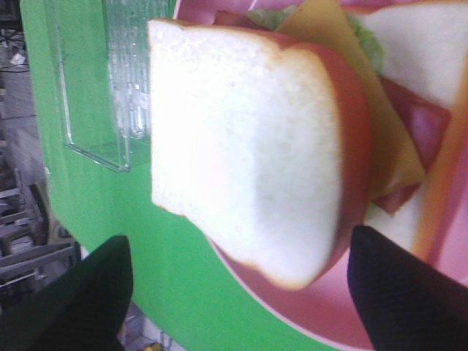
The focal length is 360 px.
How far is it from the fingertips to the cheese slice seen at <319, 21>? Tell me briefly. Distance is 94 mm.
For the fingers to point straight at the bread slice seen at <247, 144>, how much horizontal and vertical travel is needed? Tell me briefly. 6 mm right and 27 mm up, roughly.
How far forward is the bread slice seen at <247, 144>, measured from the fingertips along where the gripper points? Tell me briefly. Still 36 mm.
